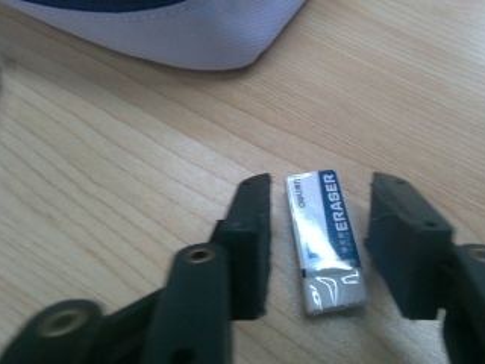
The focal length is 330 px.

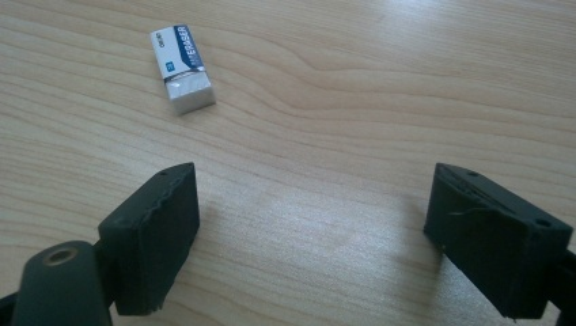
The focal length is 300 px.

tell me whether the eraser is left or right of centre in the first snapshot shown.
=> Right
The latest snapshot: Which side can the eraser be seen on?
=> Left
